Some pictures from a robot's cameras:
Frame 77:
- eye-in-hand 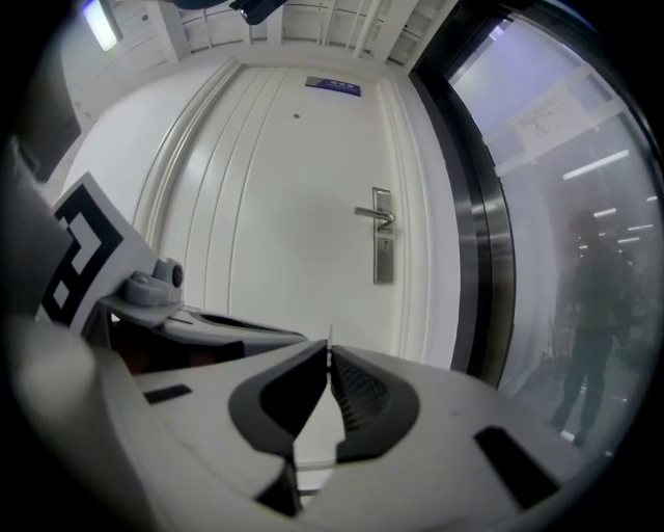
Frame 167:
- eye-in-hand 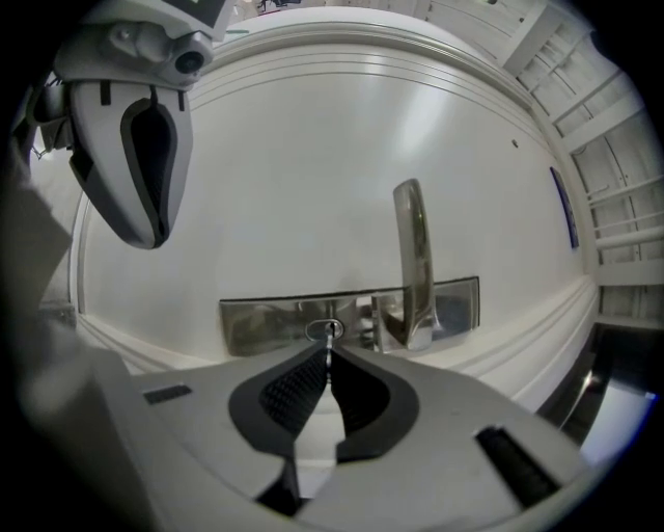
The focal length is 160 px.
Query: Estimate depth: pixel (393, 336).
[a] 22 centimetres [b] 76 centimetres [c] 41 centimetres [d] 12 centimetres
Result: [d] 12 centimetres
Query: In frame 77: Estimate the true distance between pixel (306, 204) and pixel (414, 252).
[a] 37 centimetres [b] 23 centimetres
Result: [a] 37 centimetres
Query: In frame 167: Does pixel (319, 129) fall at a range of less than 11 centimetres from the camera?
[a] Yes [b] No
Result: [b] No
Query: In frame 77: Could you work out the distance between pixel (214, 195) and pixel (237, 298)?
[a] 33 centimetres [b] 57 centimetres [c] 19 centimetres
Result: [a] 33 centimetres
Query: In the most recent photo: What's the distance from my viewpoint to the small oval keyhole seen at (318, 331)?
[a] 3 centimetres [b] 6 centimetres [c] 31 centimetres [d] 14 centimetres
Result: [d] 14 centimetres
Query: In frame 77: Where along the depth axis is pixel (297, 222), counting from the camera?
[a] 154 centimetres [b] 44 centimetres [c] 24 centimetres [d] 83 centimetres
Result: [b] 44 centimetres
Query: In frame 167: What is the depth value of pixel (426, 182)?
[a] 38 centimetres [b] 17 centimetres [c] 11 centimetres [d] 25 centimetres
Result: [b] 17 centimetres
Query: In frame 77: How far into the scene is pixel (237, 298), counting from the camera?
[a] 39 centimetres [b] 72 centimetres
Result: [a] 39 centimetres
